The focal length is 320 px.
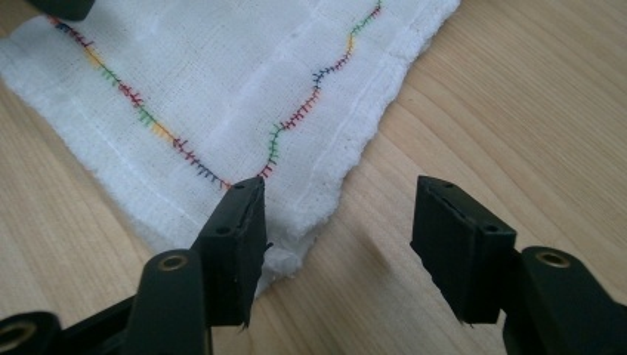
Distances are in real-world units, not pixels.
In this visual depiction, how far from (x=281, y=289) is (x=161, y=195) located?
0.050 meters

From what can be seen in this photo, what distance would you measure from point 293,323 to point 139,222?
58mm

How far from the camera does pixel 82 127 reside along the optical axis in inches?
3.98

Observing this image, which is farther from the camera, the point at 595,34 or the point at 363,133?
the point at 595,34

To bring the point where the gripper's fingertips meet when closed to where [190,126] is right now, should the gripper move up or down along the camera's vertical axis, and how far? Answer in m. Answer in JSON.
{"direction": "up", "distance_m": 0.023}

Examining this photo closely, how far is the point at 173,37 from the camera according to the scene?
136 mm

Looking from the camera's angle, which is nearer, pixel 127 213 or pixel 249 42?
pixel 127 213

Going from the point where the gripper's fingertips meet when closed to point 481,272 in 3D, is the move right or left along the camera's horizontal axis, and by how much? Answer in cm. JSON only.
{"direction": "right", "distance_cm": 2.8}

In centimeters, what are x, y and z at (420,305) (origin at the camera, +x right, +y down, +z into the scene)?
(3.8, 4.6, 11.4)

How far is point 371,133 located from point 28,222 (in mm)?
126

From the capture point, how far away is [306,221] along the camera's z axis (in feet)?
0.319

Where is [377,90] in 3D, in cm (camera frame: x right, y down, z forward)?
(2.8, -3.7, 13.8)

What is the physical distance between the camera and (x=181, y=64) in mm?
129

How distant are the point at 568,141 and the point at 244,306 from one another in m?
0.168

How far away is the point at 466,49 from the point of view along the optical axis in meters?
0.171

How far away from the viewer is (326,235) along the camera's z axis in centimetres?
11.8

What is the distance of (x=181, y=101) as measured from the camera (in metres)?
0.111

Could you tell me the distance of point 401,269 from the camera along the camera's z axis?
11.8 centimetres

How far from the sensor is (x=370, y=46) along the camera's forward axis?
0.500 feet

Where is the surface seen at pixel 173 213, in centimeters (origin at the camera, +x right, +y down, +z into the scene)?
(-4.0, 1.1, 9.3)

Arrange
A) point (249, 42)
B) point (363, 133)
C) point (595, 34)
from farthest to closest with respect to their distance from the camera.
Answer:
point (595, 34) > point (249, 42) > point (363, 133)

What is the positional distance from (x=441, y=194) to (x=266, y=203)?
5.0 cm

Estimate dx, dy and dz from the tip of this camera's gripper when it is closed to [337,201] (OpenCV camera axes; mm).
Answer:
(0, 2, 5)

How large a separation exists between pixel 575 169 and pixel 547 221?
34 millimetres

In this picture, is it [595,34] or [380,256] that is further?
[595,34]

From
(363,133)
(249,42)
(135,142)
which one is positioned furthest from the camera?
(249,42)

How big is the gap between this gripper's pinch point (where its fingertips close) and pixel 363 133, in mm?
27
